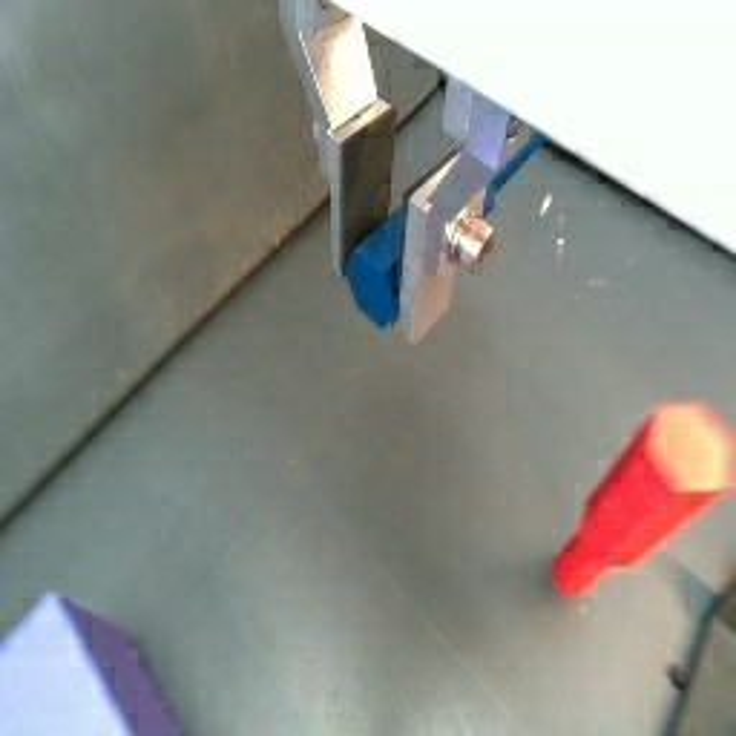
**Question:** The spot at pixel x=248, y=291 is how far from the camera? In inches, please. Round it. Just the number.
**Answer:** 11

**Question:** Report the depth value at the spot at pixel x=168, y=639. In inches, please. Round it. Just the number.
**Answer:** 8

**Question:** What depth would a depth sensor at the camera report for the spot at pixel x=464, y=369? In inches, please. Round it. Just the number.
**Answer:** 10

